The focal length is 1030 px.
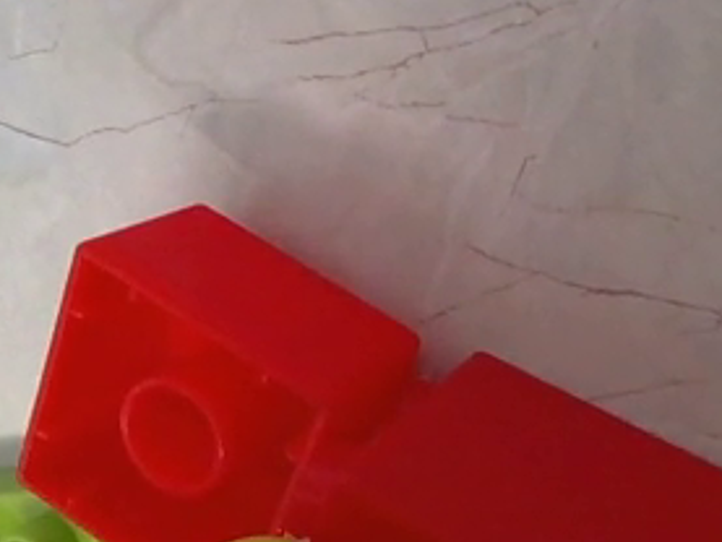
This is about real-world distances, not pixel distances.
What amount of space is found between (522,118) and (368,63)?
0.061 feet

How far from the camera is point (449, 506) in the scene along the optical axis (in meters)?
0.090

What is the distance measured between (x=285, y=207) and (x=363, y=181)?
11 mm

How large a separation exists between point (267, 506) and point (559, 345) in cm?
3.4

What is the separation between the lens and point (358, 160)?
0.116 m

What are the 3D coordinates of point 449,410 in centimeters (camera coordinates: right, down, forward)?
(0.9, 1.4, 10.3)

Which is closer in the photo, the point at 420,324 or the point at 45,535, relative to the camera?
the point at 420,324

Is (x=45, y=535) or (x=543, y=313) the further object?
(x=45, y=535)

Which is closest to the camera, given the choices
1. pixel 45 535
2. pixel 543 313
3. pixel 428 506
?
pixel 428 506

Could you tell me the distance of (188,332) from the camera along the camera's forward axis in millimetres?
105

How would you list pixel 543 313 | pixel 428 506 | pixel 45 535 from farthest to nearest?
pixel 45 535 → pixel 543 313 → pixel 428 506

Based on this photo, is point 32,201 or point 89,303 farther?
point 32,201

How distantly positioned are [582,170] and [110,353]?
0.052 m

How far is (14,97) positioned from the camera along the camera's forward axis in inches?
5.46

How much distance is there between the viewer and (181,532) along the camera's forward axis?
11.3 centimetres

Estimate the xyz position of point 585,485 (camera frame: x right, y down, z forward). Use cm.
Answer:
(2.1, 2.0, 9.6)

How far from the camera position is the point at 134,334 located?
4.25 inches

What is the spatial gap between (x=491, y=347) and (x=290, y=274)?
2.3 cm

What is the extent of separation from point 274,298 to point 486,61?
0.107 feet

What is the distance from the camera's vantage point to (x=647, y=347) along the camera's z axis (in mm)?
105

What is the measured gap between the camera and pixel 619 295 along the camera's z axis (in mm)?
105

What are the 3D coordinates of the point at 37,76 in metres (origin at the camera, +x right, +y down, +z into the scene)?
(-0.041, -0.025, 0.136)

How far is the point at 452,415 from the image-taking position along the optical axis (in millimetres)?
103
